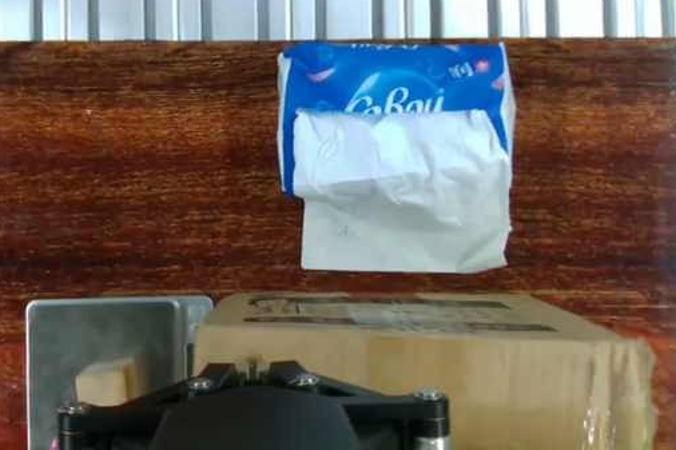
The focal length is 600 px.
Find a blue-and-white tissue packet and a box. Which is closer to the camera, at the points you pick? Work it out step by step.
Blue-and-white tissue packet: at (396, 136), depth ≈ 37.3 cm
Box: at (541, 377), depth ≈ 27.0 cm
Compare the depths: 27.0 < 37.3
Closer: box
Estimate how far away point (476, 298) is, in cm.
39.8
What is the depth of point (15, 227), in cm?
43.0
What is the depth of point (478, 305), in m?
0.37
